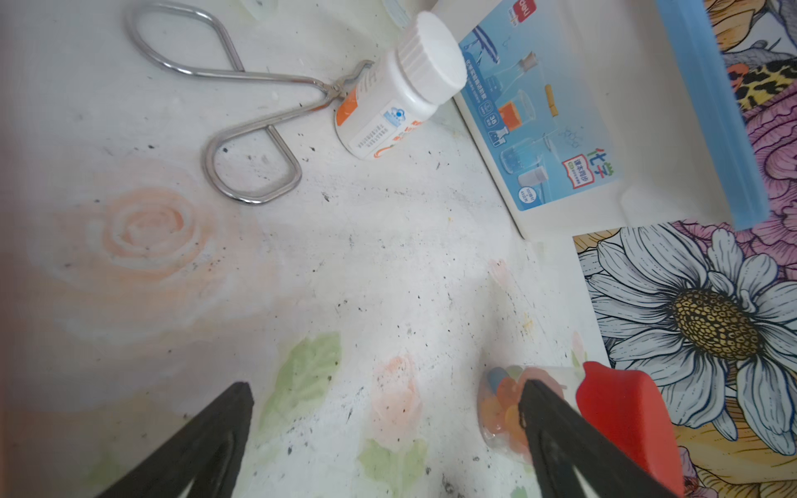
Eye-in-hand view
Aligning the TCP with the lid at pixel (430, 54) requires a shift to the right.
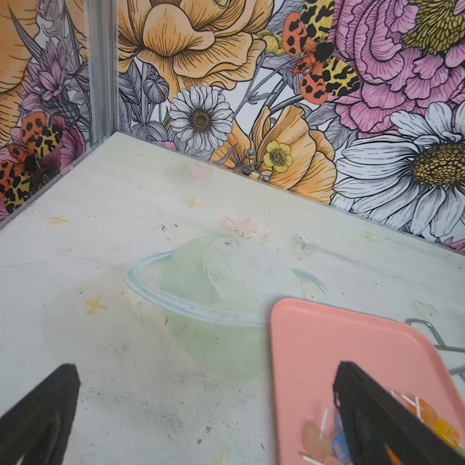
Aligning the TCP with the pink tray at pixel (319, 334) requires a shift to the right.
